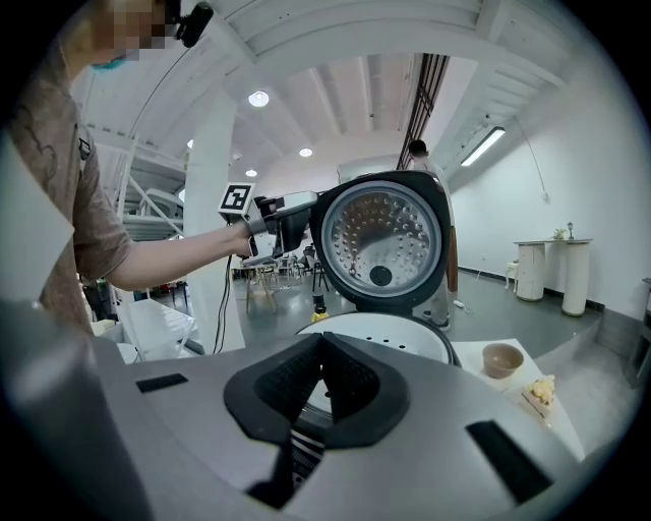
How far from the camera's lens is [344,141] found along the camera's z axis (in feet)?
20.32

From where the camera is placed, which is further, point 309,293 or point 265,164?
point 265,164

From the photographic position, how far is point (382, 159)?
5985mm

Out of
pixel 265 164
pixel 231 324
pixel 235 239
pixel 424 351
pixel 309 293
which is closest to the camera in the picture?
pixel 424 351

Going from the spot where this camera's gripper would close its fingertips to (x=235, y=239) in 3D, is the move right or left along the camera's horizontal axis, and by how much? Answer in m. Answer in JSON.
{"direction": "left", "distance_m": 0.163}

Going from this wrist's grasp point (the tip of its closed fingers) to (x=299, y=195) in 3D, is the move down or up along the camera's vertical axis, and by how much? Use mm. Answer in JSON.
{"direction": "up", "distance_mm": 163}

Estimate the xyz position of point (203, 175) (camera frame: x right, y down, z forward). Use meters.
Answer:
(-0.859, -0.584, 0.834)

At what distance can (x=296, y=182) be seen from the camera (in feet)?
23.55

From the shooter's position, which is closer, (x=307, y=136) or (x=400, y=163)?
(x=400, y=163)

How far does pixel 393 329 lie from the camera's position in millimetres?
270

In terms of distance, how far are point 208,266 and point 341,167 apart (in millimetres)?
7276

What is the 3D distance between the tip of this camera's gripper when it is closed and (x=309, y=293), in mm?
3194

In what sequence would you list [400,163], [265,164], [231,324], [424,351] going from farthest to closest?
[265,164] > [400,163] > [231,324] > [424,351]

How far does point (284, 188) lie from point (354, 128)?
4.46m

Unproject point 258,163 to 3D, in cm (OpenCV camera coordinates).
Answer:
(-348.2, -493.6, 685.3)

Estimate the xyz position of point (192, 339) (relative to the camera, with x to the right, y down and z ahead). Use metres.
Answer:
(-1.453, 0.882, 1.246)

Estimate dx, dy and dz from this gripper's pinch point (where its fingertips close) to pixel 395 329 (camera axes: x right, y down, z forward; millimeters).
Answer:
(140, 84, 161)

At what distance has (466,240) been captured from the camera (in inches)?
122.01

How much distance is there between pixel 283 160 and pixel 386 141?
5117 mm

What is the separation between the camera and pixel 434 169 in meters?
1.07

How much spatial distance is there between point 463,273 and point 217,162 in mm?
4790

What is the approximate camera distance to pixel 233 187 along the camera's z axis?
252mm

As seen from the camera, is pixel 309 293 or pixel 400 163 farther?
pixel 400 163

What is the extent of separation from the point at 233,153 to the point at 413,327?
8.52 m

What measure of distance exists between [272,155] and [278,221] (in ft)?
28.39

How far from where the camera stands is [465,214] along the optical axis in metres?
2.96

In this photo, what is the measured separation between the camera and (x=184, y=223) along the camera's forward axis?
0.83 metres
